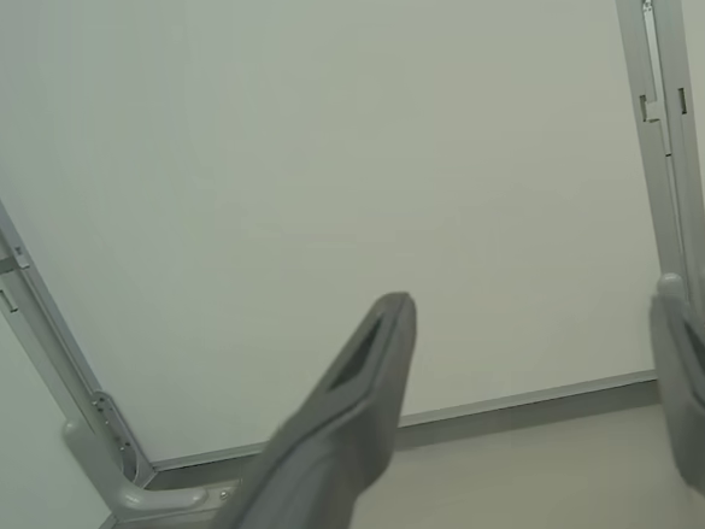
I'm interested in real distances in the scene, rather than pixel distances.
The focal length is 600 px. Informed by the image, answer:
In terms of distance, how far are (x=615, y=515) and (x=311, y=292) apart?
548 mm

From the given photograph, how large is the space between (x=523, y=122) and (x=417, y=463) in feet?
1.930

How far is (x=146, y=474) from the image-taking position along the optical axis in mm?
1170

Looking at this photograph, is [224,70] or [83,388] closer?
[224,70]

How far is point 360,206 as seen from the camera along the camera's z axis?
89.3 centimetres

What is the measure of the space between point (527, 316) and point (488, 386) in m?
0.140

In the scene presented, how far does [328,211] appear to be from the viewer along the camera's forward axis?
0.910 meters

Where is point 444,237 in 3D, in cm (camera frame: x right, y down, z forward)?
(13.4, -3.9, 87.4)

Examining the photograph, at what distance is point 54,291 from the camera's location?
1088 mm

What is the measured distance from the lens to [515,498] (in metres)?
0.829

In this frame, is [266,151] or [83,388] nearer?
[266,151]

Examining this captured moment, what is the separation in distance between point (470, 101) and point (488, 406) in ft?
1.599

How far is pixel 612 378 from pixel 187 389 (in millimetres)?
708

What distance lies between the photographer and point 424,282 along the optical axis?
90.4 centimetres

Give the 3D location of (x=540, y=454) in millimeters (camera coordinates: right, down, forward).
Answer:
(289, 301, 888)

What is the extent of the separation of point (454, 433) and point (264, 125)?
1.951 feet

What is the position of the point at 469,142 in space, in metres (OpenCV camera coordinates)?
(0.161, -0.170, 0.815)

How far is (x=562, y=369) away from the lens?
0.893m

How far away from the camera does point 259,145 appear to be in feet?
2.964

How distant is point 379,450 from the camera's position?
0.295 ft
